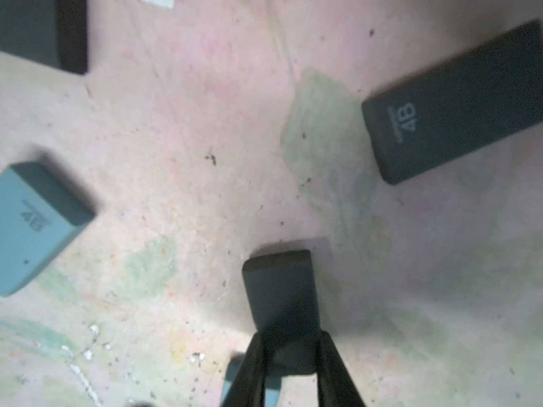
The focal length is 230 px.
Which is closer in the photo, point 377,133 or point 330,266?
point 377,133

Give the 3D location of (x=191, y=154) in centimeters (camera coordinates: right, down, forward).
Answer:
(-2.7, -1.5, 7.9)

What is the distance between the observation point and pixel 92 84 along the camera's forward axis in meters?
0.08

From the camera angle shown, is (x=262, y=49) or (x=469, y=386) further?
(x=469, y=386)

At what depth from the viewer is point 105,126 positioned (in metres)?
0.08

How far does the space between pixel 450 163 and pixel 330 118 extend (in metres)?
0.04

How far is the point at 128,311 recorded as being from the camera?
3.95 inches

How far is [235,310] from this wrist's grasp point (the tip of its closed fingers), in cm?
2.4

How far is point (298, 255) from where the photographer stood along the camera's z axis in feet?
0.27

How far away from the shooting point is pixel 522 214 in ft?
0.25

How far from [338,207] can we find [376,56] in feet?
0.15

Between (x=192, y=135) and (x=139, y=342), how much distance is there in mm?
90

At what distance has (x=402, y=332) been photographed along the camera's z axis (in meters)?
0.09

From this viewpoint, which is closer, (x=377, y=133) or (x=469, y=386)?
(x=377, y=133)

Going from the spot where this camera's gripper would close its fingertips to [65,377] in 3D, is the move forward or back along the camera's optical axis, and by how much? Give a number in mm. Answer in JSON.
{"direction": "forward", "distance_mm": 21}

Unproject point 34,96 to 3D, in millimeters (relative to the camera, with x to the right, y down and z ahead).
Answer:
(-75, -31, 78)

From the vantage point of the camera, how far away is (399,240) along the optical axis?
0.271 ft

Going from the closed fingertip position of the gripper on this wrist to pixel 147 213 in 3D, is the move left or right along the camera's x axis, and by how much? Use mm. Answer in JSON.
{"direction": "left", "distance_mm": 52}

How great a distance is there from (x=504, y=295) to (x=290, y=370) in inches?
3.58

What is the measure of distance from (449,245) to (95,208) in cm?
13.2

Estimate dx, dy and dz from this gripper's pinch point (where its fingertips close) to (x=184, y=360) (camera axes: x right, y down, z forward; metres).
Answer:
(-0.047, 0.014, 0.013)

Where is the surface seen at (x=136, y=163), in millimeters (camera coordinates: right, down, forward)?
(-46, -13, 82)

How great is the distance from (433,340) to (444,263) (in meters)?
0.04

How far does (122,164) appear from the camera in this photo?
0.08 m

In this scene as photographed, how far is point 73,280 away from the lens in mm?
97
